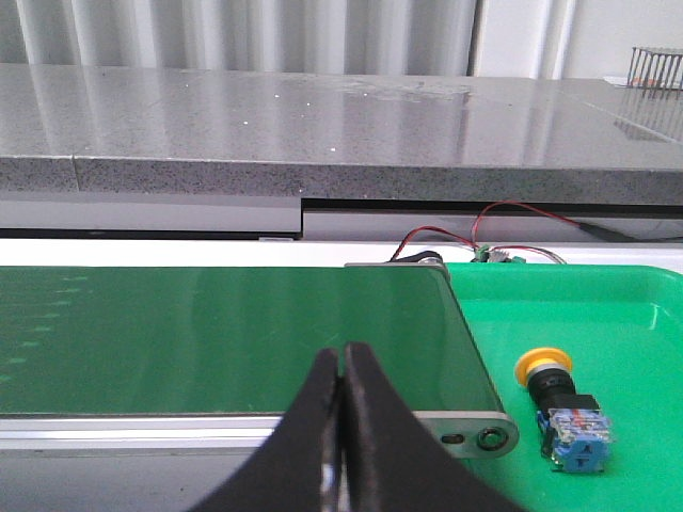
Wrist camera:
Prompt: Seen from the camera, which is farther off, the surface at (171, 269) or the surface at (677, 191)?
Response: The more distant is the surface at (677, 191).

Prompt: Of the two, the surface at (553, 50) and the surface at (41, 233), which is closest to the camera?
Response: It's the surface at (41, 233).

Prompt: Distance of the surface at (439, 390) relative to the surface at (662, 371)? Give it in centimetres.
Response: I get 22.6 cm.

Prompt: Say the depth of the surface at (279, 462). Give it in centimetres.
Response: Roughly 7.1 cm.

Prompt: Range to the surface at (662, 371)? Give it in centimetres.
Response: Approximately 40.0 cm.

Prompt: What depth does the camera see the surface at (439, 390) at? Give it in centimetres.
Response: Roughly 28.0 cm.

